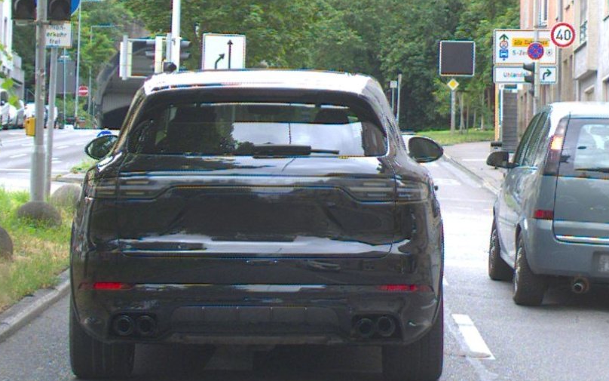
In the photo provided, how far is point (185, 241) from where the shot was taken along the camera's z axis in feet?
42.4

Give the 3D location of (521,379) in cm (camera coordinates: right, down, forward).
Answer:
(120, 104, 1427)

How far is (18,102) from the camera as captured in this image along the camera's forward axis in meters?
23.5

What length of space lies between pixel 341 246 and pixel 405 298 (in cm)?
53

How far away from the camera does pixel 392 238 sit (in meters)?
12.9

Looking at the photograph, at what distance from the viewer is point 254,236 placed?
1295 centimetres

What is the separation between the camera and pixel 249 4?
74443mm

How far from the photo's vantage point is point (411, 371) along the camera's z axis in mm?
13578

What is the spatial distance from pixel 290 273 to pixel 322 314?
0.85 ft

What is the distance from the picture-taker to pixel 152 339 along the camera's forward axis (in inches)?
524

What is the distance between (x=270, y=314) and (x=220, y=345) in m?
0.39

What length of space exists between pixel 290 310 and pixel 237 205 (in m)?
0.59

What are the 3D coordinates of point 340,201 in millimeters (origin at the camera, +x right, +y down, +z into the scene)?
(176, 57, 12831)

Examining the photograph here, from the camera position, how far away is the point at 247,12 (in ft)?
244

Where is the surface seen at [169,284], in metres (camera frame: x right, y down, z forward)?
(-0.68, 0.46, 12.96)

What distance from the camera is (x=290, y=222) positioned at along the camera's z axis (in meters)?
12.9
